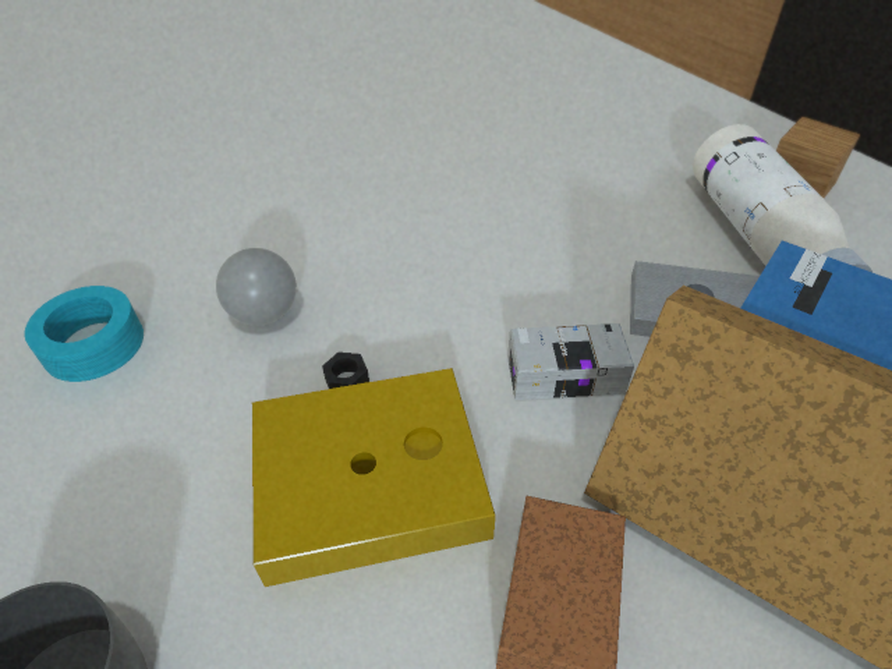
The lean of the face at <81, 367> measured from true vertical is 0 deg.
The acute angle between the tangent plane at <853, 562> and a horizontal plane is 67 deg.
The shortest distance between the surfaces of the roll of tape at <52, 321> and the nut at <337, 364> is 10 centimeters.
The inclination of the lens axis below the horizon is 46 deg.
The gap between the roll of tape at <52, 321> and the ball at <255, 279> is 4 centimeters.
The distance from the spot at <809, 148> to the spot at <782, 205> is 8 centimeters.
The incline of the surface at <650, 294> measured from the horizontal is 0 deg.
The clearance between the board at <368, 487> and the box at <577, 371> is 3 centimeters.
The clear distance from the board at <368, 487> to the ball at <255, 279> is 5 centimeters.
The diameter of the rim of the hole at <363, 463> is 1 centimeter.
